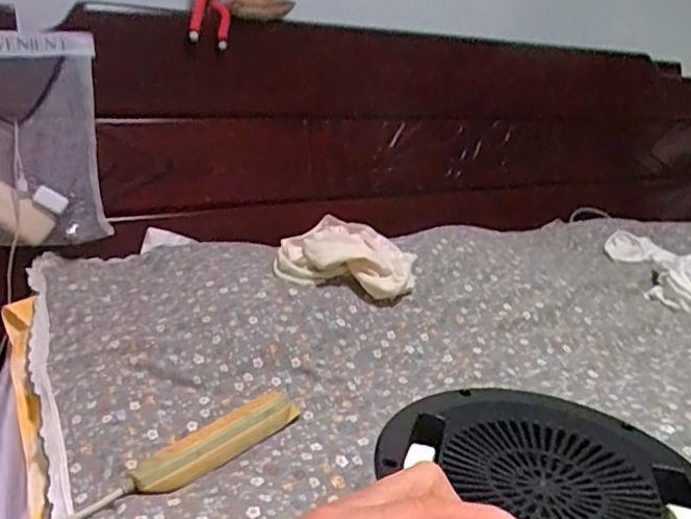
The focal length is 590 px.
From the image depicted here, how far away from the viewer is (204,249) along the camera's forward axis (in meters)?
1.01

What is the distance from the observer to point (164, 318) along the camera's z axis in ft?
2.70

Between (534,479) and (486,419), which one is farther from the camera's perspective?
(486,419)

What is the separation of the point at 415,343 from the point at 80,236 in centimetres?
60.6

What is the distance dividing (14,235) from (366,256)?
1.876ft

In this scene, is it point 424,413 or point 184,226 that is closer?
point 424,413

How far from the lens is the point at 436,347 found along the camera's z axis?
81.7cm

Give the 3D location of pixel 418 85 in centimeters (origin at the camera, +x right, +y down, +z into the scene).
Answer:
(15.3, -36.1, 123.3)

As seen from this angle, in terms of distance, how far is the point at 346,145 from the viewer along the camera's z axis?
1232 millimetres

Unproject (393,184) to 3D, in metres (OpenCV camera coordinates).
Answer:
(0.113, -0.174, 1.385)

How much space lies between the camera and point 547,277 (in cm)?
96.9

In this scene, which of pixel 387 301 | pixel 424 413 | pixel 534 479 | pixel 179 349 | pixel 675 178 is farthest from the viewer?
pixel 675 178

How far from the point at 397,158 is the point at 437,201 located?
0.651 feet

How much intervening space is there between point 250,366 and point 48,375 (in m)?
0.26

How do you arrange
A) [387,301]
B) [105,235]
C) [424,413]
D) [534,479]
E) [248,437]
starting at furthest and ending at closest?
[105,235], [387,301], [248,437], [424,413], [534,479]

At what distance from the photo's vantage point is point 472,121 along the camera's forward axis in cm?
137.9

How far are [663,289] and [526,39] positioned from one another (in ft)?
2.22

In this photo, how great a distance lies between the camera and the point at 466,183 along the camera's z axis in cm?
146.8

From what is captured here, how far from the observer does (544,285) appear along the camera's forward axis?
0.95m

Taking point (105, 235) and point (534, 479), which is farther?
point (105, 235)

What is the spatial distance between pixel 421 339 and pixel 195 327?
31.0 centimetres

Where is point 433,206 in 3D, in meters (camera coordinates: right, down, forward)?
(0.219, -0.131, 1.478)

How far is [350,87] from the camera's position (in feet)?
3.67
